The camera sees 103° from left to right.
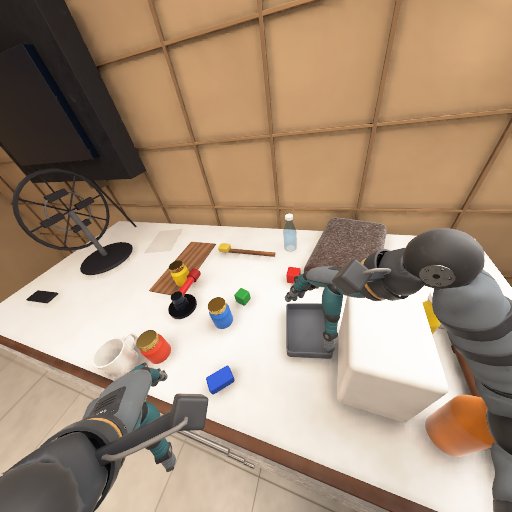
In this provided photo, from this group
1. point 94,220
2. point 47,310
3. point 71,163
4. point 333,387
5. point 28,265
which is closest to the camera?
point 333,387

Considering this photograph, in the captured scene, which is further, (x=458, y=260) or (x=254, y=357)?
(x=254, y=357)

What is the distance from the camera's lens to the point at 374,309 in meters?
0.444

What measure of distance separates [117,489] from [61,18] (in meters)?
2.128

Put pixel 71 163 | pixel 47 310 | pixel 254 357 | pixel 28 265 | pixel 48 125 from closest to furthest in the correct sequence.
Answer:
pixel 254 357 < pixel 47 310 < pixel 48 125 < pixel 71 163 < pixel 28 265

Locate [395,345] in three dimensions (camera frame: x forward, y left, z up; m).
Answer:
(0.382, -0.262, -0.168)

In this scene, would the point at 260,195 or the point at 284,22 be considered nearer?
the point at 284,22

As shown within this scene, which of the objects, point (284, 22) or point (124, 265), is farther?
point (124, 265)

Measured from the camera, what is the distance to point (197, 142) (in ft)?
3.300

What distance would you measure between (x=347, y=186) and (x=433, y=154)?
30.9cm

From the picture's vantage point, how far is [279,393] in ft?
1.773

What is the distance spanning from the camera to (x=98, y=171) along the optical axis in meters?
1.125

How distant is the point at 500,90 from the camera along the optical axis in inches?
24.65

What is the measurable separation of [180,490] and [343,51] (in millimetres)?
2003

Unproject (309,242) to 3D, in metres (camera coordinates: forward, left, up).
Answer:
(1.001, -0.263, 0.066)

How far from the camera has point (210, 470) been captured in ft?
3.489

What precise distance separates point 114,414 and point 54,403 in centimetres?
196.5

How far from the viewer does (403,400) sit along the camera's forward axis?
38.3 centimetres

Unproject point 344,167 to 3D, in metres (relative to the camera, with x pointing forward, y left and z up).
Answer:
(0.895, -0.389, 0.389)

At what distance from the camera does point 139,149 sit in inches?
44.57

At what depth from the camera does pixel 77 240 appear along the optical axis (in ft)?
6.781

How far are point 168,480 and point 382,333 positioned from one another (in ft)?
4.586

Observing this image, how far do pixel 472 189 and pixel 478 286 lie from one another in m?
0.929
